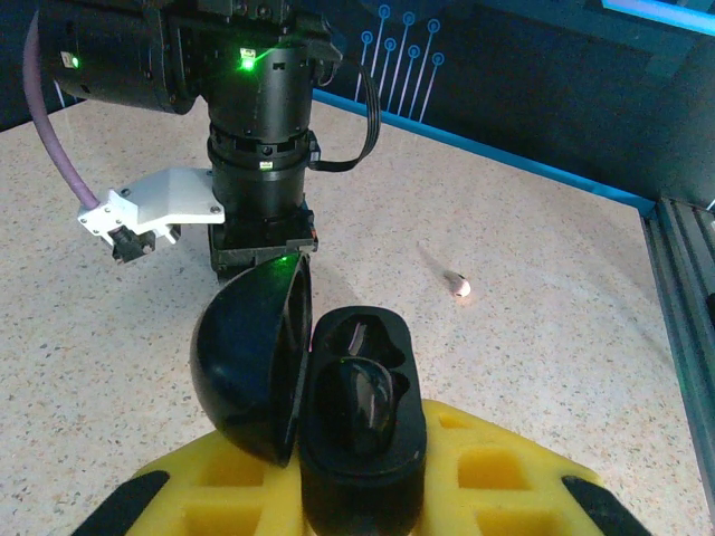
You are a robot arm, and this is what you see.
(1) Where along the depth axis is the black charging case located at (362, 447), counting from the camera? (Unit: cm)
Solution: 6.1 cm
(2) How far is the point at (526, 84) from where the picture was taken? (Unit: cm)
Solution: 59.5 cm
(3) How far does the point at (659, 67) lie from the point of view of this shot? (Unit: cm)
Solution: 53.1 cm
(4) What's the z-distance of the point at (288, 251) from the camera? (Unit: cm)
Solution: 26.4 cm
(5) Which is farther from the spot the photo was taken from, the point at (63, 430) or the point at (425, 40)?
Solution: the point at (425, 40)
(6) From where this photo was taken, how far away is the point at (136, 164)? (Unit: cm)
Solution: 46.0 cm
